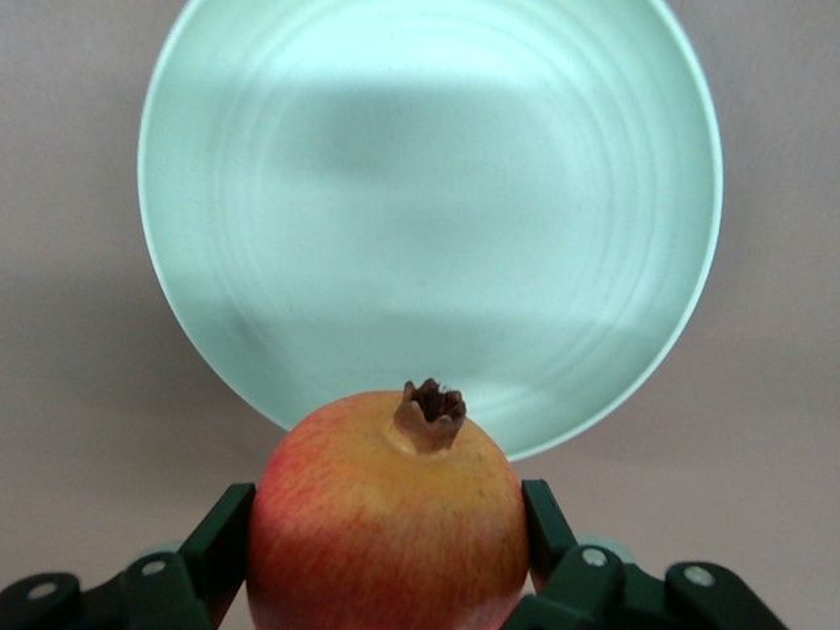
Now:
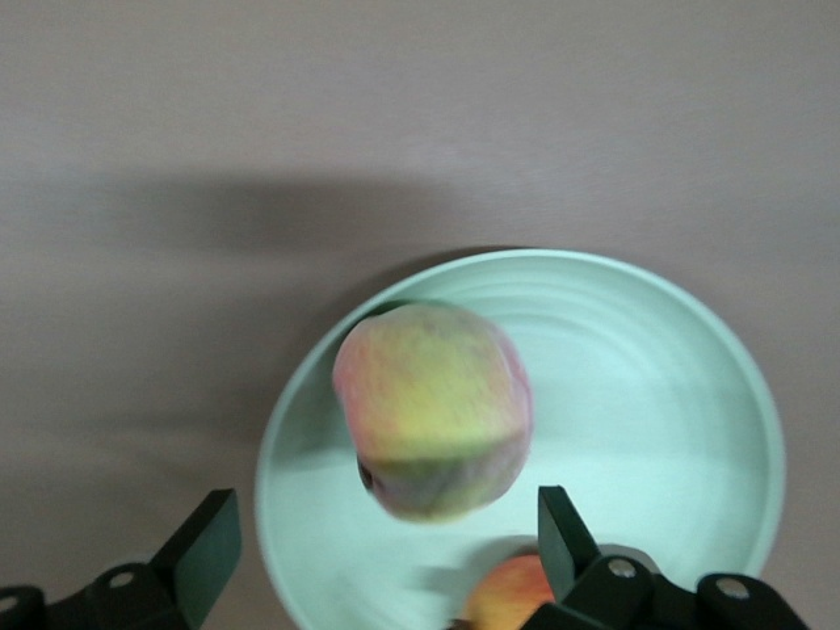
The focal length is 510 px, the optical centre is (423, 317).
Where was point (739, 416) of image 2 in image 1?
[695, 147]
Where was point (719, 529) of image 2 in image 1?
[659, 289]
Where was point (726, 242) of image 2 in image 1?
out of view
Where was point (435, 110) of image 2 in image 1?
out of view
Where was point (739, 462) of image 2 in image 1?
[690, 207]
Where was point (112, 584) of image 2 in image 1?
on the gripper
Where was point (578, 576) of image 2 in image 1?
on the gripper
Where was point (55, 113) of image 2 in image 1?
out of view
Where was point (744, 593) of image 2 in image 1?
on the gripper
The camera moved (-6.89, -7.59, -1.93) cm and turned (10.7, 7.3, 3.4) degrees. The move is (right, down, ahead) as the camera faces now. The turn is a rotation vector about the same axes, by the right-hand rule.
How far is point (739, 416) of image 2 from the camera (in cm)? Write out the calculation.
Same point in image 1: (695, 147)
Lens distortion: small
Without the rotation = (695, 147) rotated by (-10.7, -7.3, -3.4) degrees = (600, 242)
Disparity in y = 242 - 416 = -174 px
Pixels from centre = 242 - 317 = -75 px
Depth = (focal length × move down - pixels from centre × move ahead) / disparity = (510 × (-7.59) - (-75) × (-1.93)) / (-174) = (-3870.9 - 144.75) / (-174) = -4015.65 / (-174) = 23.1 cm
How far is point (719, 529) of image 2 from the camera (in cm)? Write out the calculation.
Same point in image 1: (659, 289)
Lens distortion: small
Without the rotation = (659, 289) rotated by (-10.7, -7.3, -3.4) degrees = (586, 372)
Disparity in y = 372 - 529 = -157 px
Pixels from centre = 372 - 317 = 55 px
Depth = (focal length × move down - pixels from centre × move ahead) / disparity = (510 × (-7.59) - 55 × (-1.93)) / (-157) = (-3870.9 - (-106.15)) / (-157) = -3764.75 / (-157) = 24.0 cm
